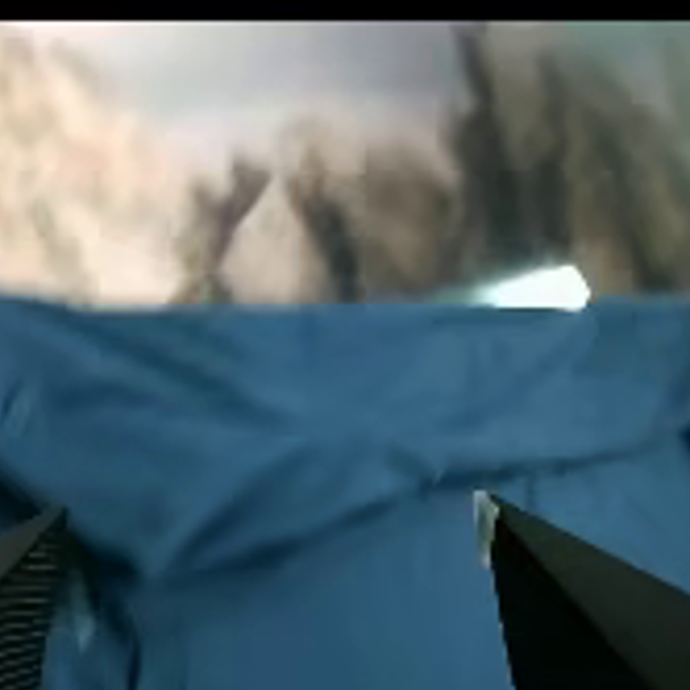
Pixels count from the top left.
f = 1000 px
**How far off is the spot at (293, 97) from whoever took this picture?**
0.565 metres.

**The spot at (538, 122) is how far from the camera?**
0.699 metres.

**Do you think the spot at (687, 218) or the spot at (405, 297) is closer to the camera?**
The spot at (405, 297).

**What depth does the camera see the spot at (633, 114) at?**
0.783 metres.

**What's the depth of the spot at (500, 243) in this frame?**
0.626 metres.

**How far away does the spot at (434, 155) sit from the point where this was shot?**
0.616 metres.

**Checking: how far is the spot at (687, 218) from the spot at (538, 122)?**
0.172 metres.

